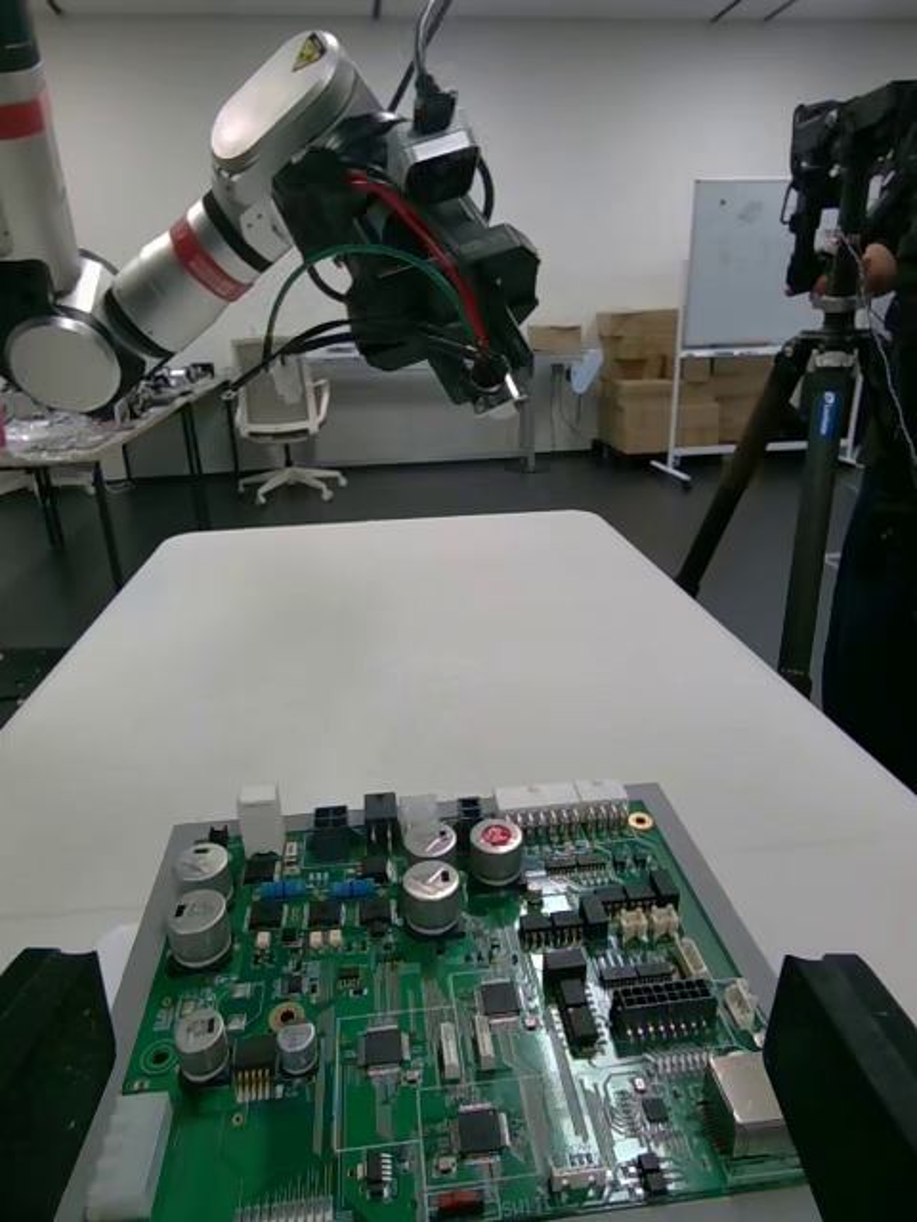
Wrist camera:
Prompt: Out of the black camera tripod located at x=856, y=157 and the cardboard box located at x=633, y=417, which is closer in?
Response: The black camera tripod.

